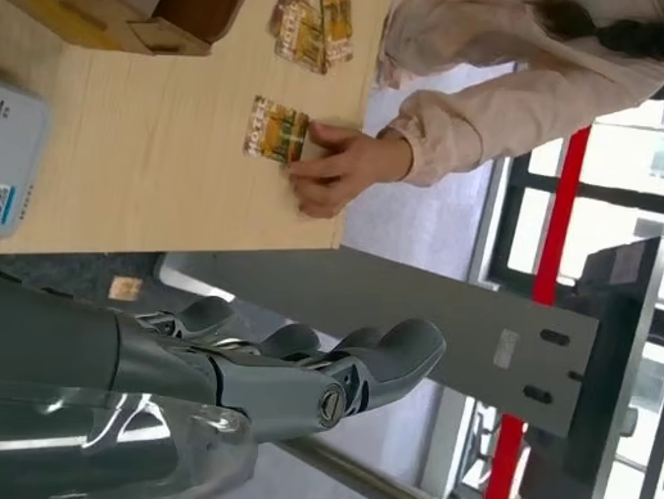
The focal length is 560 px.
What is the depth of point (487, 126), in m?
0.692
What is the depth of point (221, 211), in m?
0.492
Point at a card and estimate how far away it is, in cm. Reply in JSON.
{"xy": [274, 130], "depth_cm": 52.9}
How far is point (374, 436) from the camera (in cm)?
268.3
